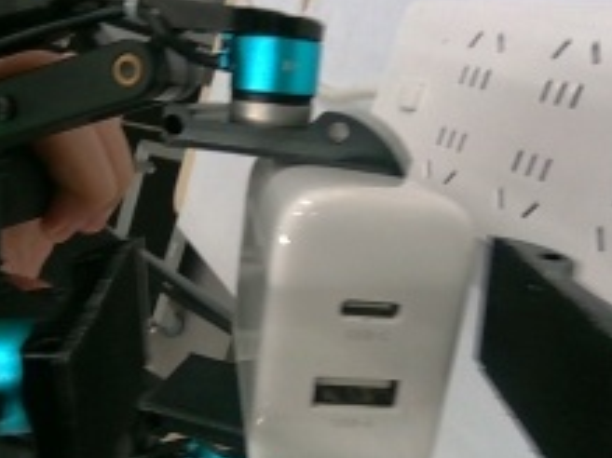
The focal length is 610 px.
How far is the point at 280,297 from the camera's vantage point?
6.6 cm

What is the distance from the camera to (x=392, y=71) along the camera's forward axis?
0.291 meters

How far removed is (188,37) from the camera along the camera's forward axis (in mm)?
97

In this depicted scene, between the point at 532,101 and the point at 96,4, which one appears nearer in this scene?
the point at 96,4

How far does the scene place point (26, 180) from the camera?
152 millimetres

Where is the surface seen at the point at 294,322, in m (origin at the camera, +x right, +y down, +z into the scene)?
(-0.001, 0.010, 0.067)

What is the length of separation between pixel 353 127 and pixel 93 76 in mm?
40

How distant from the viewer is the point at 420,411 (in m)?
0.071

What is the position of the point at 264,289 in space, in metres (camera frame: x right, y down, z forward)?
(-0.005, 0.007, 0.069)

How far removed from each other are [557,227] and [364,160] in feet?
0.477

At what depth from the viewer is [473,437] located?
9.84 inches

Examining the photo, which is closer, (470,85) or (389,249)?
(389,249)

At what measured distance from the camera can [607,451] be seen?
0.278 ft

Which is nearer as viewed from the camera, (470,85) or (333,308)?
(333,308)

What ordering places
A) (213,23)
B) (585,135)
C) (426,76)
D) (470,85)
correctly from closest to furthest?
(213,23)
(585,135)
(470,85)
(426,76)

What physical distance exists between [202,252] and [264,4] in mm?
214

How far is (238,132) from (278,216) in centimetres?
2.1

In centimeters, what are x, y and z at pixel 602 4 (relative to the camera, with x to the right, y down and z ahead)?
(9.4, -7.2, 20.5)

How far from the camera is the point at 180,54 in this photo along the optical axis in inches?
3.54

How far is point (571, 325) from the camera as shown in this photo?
3.76 inches

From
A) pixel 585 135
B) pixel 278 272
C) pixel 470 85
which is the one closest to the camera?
pixel 278 272
